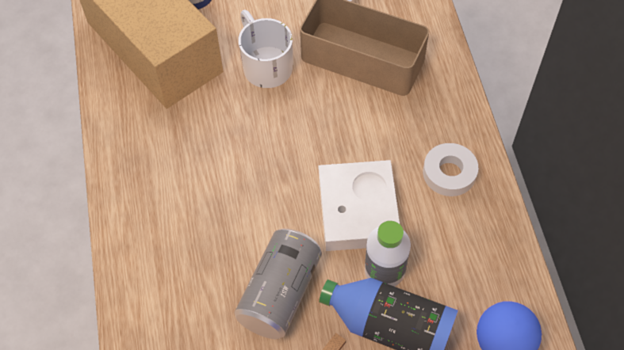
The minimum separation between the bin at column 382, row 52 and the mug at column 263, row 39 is 13 mm.
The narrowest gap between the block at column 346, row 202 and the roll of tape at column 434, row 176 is 44 mm.
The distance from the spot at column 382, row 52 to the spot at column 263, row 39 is 173 mm.
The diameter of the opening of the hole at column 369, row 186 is 45 mm.
